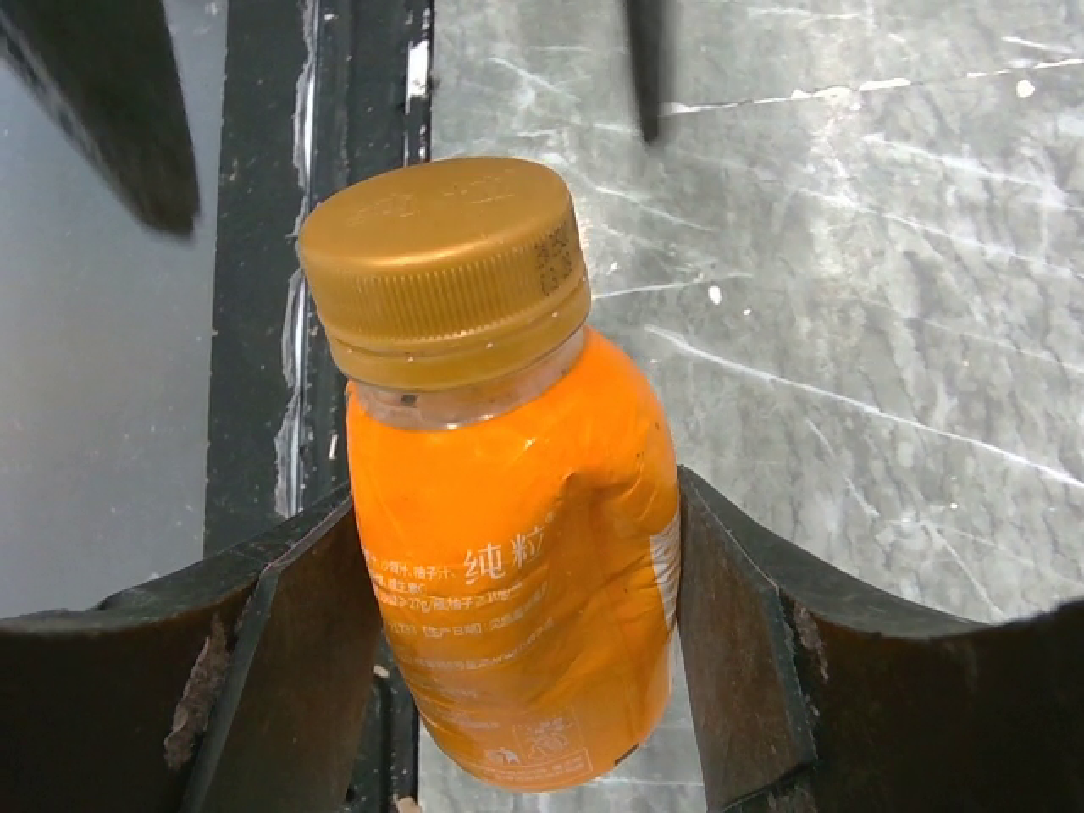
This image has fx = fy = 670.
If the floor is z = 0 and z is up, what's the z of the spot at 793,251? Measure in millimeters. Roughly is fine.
0mm
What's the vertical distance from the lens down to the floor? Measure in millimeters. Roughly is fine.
284mm
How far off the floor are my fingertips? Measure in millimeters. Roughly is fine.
140mm
